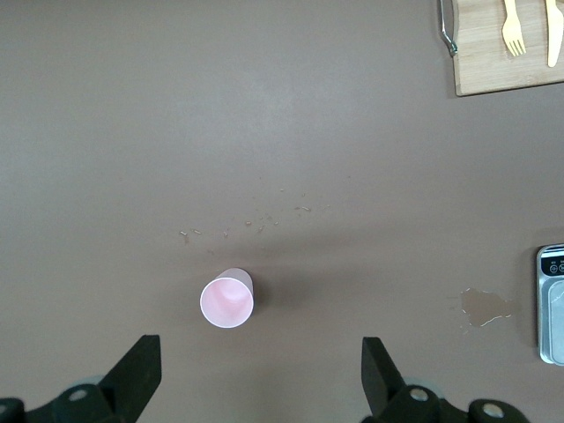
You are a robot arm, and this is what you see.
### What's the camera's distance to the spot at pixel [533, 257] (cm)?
~56.0 centimetres.

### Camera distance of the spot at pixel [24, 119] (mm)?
~531 millimetres.

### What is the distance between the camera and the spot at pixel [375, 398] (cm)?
~12.7 centimetres.

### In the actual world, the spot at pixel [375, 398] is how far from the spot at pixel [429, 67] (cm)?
~52.6 centimetres.

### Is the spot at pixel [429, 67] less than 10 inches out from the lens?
No.

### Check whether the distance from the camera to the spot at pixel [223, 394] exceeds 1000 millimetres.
No.

